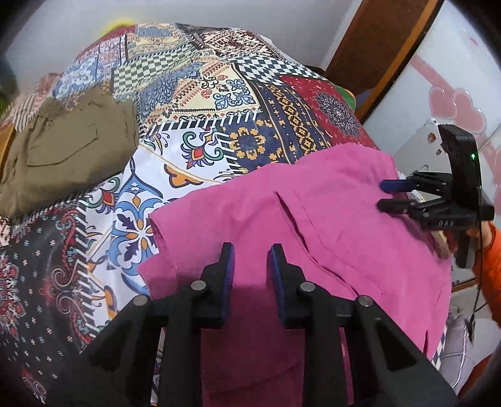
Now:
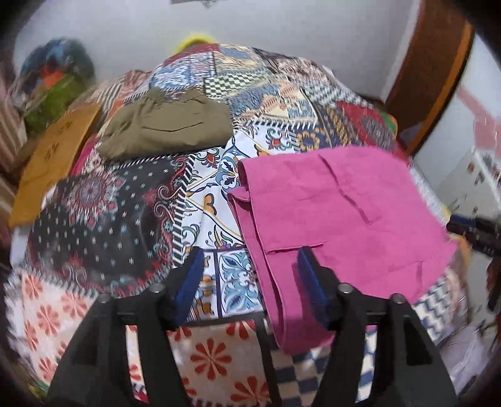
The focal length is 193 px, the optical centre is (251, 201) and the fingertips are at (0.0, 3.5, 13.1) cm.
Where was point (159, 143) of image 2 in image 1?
[45, 189]
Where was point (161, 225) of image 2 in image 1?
[74, 325]
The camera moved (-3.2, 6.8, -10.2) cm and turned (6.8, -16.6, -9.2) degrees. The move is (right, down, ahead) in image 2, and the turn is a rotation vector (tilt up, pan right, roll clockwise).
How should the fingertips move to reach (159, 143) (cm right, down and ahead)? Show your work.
Match in image 1: (45, 189)
Lens distortion: too large to triangulate
Depth by eye ≈ 28.5 cm
Right of the camera ≈ -15.3 cm
Down from the camera ≈ -9.8 cm
Offset = (right, down, depth) − fingertips = (-15.3, -9.8, 28.5) − (0.0, 3.5, 13.1) = (-15.3, -13.3, 15.4) cm
Between the fingers? no
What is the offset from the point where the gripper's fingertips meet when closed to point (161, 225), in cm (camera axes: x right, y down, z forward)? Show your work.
Match in image 1: (74, 325)
Lens distortion: too large to triangulate
Depth by eye ≈ 21.6 cm
Right of the camera ≈ -11.0 cm
Down from the camera ≈ 2.9 cm
Offset = (right, down, depth) − fingertips = (-11.0, 2.9, 21.6) − (0.0, 3.5, 13.1) = (-11.0, -0.6, 8.5) cm
Between the fingers? no
